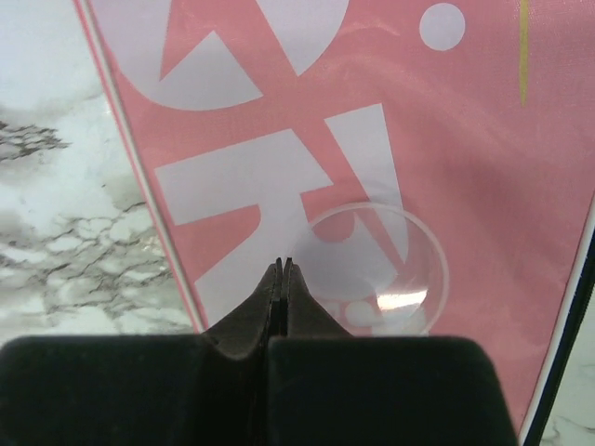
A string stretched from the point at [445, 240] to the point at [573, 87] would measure 70 mm.
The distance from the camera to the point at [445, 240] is 153 mm.
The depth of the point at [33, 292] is 233 mm.
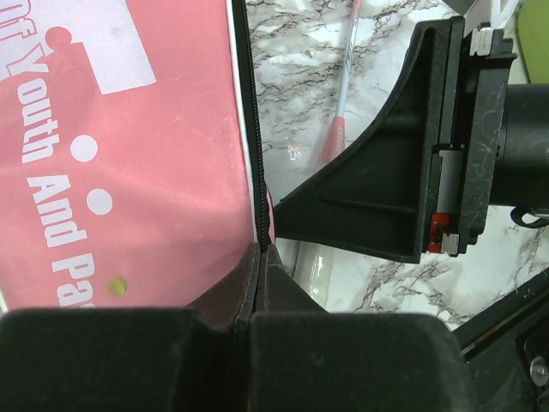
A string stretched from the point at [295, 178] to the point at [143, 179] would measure 132 mm.
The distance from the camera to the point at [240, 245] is 147 mm.
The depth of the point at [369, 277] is 280 mm.
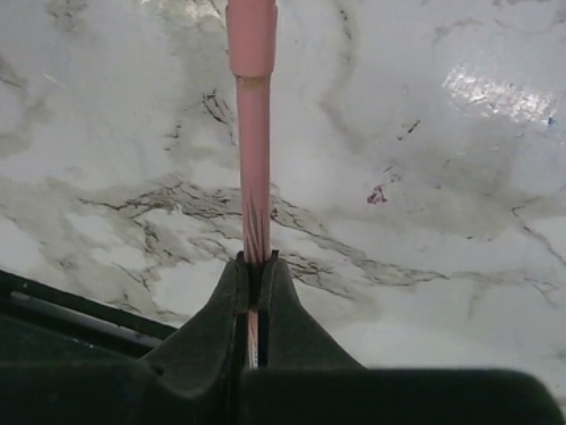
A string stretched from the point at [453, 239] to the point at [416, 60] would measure 74 mm.
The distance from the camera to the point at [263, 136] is 110 mm.
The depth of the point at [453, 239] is 203 mm.
